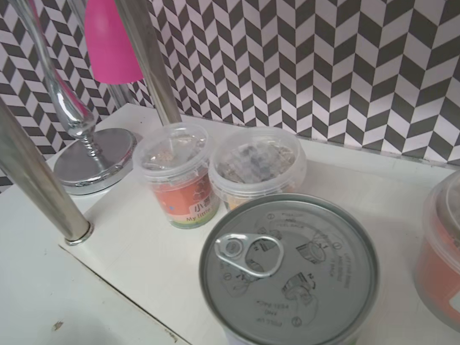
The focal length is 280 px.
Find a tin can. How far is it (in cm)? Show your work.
Location: (286, 270)
Endpoints: (224, 330), (376, 260)
Span in the image = √((376 − 224)² + (330 − 260)²) = 167 px
Actual span ≈ 7.1 cm
Depth = focal length × actual span ÷ span in the image = 280 × 7.1 ÷ 167 = 11.9 cm
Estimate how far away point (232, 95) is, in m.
0.47
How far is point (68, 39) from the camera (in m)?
0.55
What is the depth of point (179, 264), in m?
0.23
